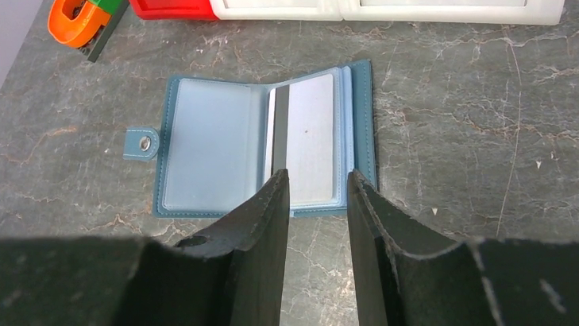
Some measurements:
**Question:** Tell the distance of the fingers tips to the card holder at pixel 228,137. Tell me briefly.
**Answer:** Around 117 mm, I'd say.

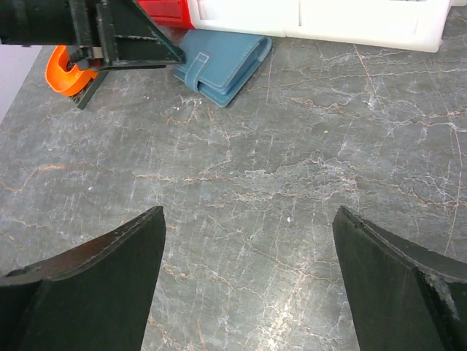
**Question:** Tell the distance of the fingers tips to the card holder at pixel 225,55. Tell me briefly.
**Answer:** Around 206 mm, I'd say.

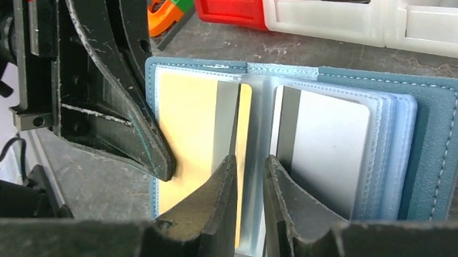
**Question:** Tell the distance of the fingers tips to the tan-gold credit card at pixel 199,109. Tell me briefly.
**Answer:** Around 38 mm, I'd say.

